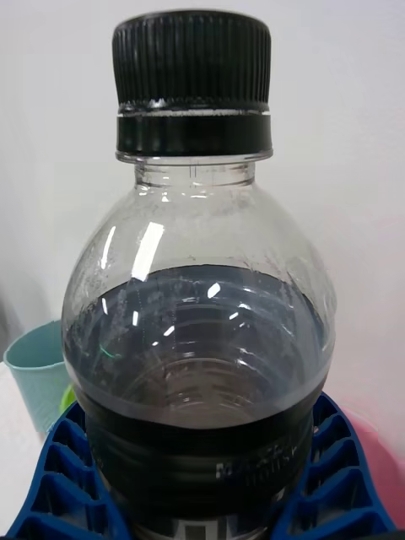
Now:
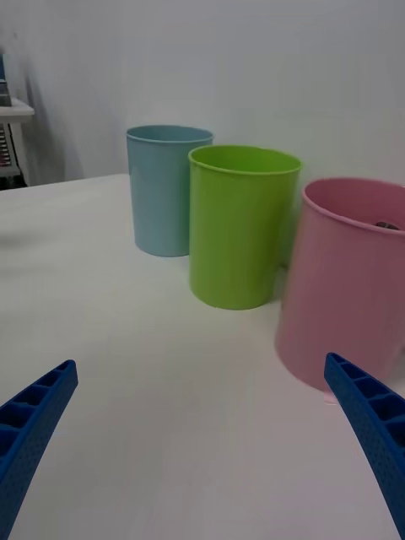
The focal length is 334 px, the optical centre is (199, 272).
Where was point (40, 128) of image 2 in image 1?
out of view
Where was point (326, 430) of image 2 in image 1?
out of view
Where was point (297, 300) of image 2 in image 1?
out of view
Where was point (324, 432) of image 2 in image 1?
out of view
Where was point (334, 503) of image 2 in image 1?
out of view
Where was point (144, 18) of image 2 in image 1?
[39, 201]
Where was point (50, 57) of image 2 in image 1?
out of view
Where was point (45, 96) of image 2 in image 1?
out of view
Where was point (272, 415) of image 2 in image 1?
out of view
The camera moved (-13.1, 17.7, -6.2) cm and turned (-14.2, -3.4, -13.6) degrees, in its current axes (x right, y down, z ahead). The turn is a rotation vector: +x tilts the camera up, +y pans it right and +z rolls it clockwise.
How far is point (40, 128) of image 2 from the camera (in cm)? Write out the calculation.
Match in image 1: out of view, so can't triangulate
Depth ≈ 189.6 cm
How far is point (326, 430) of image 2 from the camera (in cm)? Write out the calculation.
Match in image 1: out of view, so can't triangulate
Depth ≈ 36.3 cm
